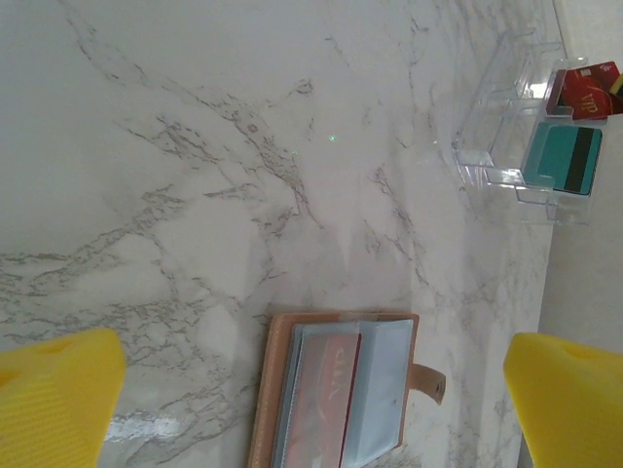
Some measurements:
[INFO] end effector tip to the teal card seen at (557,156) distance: 33 centimetres
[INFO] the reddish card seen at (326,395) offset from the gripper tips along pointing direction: 7 centimetres
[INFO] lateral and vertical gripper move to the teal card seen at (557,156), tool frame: right 21 centimetres and down 3 centimetres
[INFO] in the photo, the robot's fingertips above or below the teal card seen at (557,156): below
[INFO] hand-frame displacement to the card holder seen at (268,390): left 2 centimetres, down 9 centimetres and forward 6 centimetres
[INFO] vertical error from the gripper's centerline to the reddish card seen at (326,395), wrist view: down 11 centimetres
